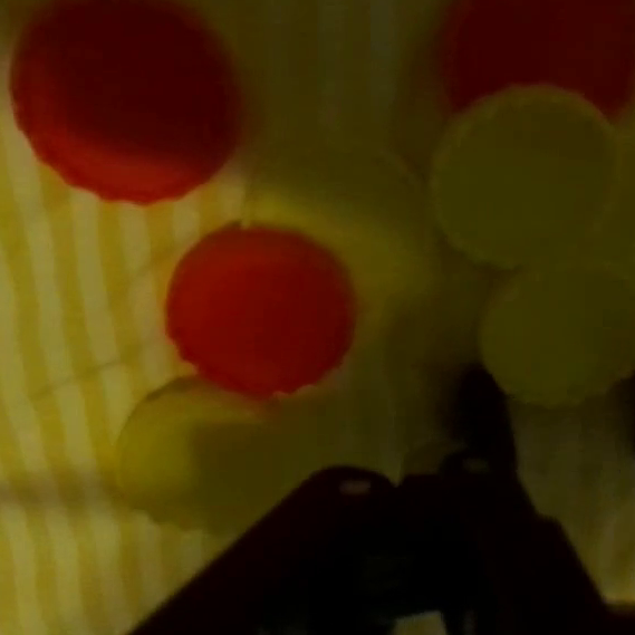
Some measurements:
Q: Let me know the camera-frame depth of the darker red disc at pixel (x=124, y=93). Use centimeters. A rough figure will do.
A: 12cm
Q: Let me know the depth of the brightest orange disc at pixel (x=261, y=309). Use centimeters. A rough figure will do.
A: 13cm
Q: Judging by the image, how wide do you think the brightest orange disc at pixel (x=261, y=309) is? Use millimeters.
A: 30mm
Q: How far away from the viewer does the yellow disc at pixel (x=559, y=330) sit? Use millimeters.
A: 142mm
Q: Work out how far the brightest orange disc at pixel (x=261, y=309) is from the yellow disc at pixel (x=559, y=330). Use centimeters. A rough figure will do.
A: 5cm
